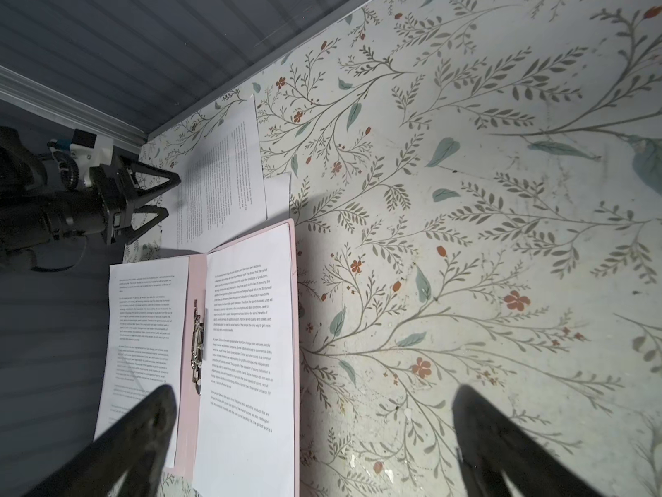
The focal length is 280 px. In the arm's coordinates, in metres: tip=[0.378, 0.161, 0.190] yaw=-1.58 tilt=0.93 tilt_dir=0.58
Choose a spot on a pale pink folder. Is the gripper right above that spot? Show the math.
Pale pink folder: at (198, 266)
Spot straight below the gripper: (440, 354)
Error right in the image ~ -0.361 m
Error up in the image ~ 0.110 m
Image right, in the arm's axes = (cos(yaw), sin(yaw)) = (cos(-1.58), sin(-1.58)) = (-0.009, -1.000)
Image up, in the arm's axes = (-sin(yaw), cos(yaw)) = (1.000, -0.009)
Move = error right * image right + error up * image up = -0.361 * (-0.009, -1.000) + 0.110 * (1.000, -0.009) = (0.113, 0.360) m
Goal = tip + move = (0.378, 0.161) + (0.113, 0.360) = (0.491, 0.521) m
Length of the move = sqrt(0.113**2 + 0.360**2) = 0.377 m
Lined up (within 0.02 m)? 0.377 >= 0.02, so no
